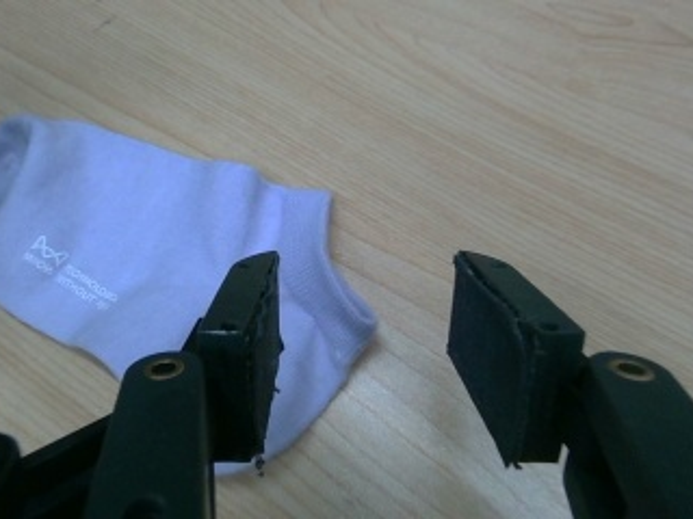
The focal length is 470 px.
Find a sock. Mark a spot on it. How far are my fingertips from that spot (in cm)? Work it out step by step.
Where the fingertips would meet: at (363, 286), depth ≈ 11.2 cm
Sock: at (102, 223), depth ≈ 17.6 cm
Ahead = object depth − fingertip depth = 17.6 − 11.2 = 6.4 cm
Right of the fingertips ≈ -9.3 cm
Down from the fingertips ≈ -2.0 cm
Distance = √(ahead² + right² + down²) = √(6.4² + (-9.3)² + (-2.0)²) = 11.5 cm
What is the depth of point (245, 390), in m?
0.07
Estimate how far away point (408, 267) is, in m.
0.16
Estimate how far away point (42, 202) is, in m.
0.17
